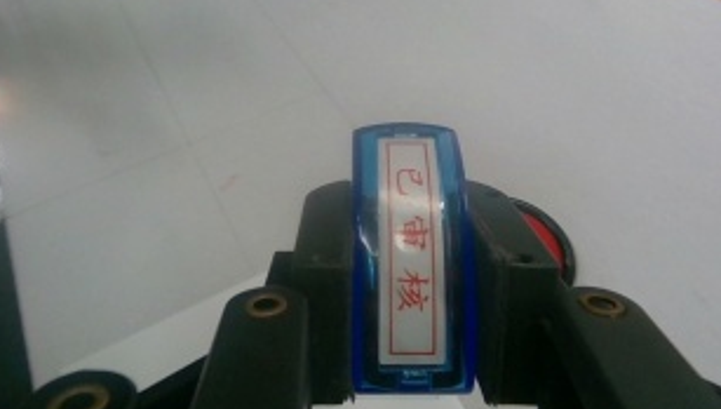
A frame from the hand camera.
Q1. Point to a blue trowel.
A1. This photo doesn't show any blue trowel.

Q2. Quick sanity check: the surface at (50, 41) more than 30 inches out from the camera?
A2. no

Q3. What distance is the stamp at pixel (412, 255) from the camera at?
A3. The camera is 3.5 inches from the stamp at pixel (412, 255).

